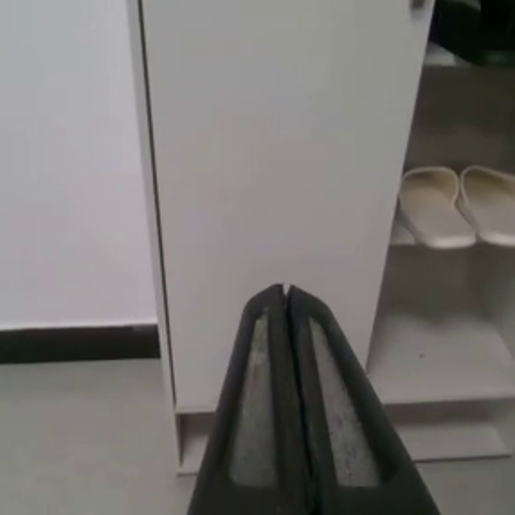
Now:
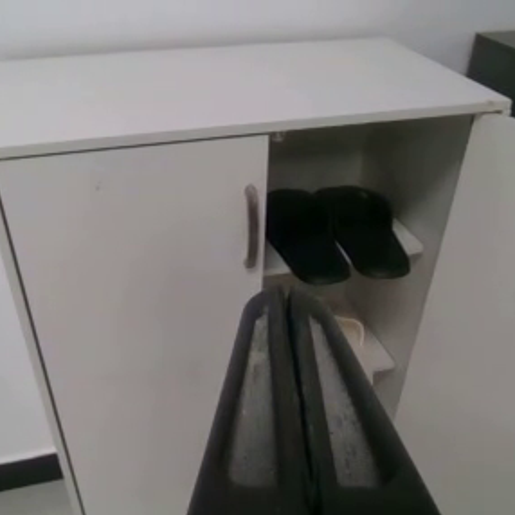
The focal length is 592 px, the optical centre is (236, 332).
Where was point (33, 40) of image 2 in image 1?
out of view
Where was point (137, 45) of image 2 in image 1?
out of view
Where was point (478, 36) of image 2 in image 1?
out of view
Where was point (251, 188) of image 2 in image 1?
out of view
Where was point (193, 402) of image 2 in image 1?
[324, 204]
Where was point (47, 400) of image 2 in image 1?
[157, 155]
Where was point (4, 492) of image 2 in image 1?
[90, 362]
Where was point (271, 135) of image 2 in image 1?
out of view
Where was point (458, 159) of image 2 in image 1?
out of view
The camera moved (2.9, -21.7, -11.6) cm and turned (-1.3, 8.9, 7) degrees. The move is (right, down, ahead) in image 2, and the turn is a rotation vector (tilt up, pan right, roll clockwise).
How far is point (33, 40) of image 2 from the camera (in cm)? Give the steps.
Match in image 1: out of view, so can't triangulate
Depth ≈ 64.2 cm
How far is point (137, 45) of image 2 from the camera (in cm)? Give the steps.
Match in image 1: out of view, so can't triangulate
Depth ≈ 67.2 cm
